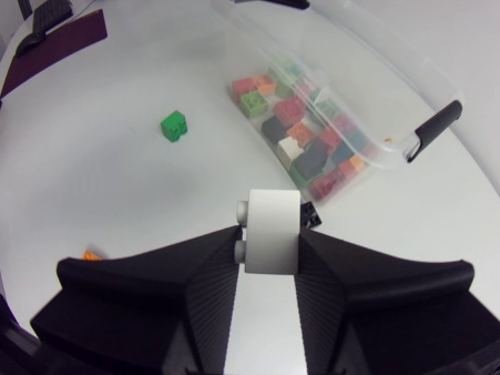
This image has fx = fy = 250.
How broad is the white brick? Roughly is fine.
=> Something like 0.02 metres.
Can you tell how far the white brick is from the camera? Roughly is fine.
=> That's 0.09 metres.
